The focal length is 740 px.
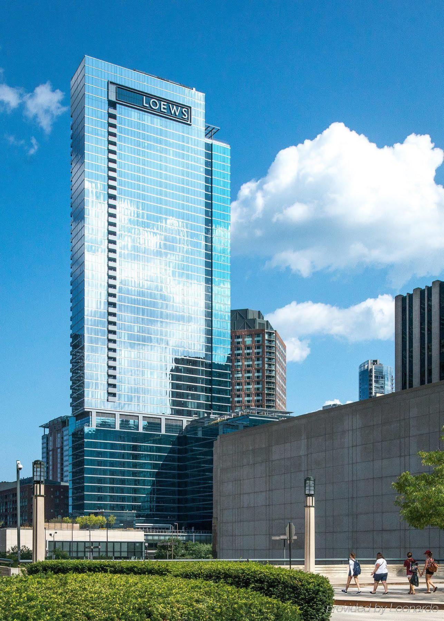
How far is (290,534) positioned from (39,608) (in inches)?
1000

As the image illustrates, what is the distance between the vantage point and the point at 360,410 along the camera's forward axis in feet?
218

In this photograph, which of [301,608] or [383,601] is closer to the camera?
[301,608]

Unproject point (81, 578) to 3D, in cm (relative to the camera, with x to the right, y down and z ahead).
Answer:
(-311, 596, 1642)

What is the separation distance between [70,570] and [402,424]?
39.2m

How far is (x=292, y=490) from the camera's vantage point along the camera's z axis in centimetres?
7369

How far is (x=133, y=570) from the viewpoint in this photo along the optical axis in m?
25.8

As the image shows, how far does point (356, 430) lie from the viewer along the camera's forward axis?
66.5m

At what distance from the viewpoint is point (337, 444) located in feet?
225

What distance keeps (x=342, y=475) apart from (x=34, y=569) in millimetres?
44277

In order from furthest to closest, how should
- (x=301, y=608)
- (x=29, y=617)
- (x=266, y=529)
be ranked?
(x=266, y=529)
(x=301, y=608)
(x=29, y=617)

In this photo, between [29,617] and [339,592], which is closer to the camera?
[29,617]

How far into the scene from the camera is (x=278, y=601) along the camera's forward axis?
1510cm

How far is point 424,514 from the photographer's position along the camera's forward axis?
34.1 metres

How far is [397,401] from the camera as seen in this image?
2459 inches

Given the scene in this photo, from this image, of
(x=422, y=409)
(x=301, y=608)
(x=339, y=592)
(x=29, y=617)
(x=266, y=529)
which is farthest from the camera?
(x=266, y=529)

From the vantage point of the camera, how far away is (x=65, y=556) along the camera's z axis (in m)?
66.4

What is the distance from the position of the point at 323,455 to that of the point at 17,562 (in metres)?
31.1

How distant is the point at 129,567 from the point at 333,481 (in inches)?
1775

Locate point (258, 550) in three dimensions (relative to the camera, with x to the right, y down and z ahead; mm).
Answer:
(3863, 25711, 79062)

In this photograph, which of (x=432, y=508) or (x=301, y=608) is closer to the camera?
(x=301, y=608)

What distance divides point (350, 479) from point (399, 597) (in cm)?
3678

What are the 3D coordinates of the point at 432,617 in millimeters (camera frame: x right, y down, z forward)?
(6644, 9696, 23312)
